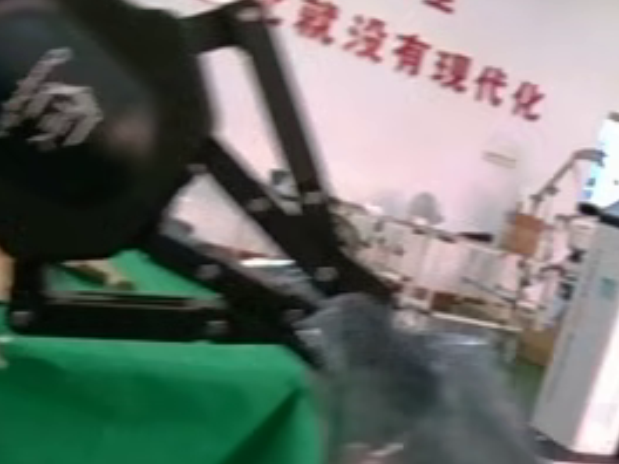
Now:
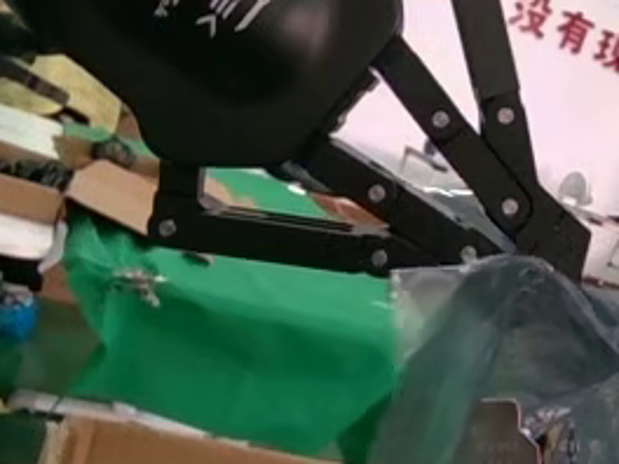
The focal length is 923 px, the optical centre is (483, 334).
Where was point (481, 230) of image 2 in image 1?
[304, 295]
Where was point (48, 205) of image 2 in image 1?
out of view
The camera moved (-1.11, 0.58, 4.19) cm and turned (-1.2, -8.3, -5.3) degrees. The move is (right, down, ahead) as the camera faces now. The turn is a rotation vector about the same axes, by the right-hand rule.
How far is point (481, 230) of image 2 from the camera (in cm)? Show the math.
In image 1: (304, 295)
Lens distortion: small
Corrected for the turn = (304, 295) rotated by (1.2, 8.3, 5.3) degrees = (445, 266)
Parallax in x = 445 - 481 = -36 px
Pixels from centre = 445 - 483 = -38 px
Depth = (focal length * move right - pixels from centre * move ahead) / parallax = (923 * (-1.11) - (-38) * 4.19) / (-36) = (-1024.53 - (-159.22)) / (-36) = -865.31 / (-36) = 24.0 cm
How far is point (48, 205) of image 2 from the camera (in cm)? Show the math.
In image 1: out of view, so can't triangulate
Depth by eye ≈ 134.4 cm
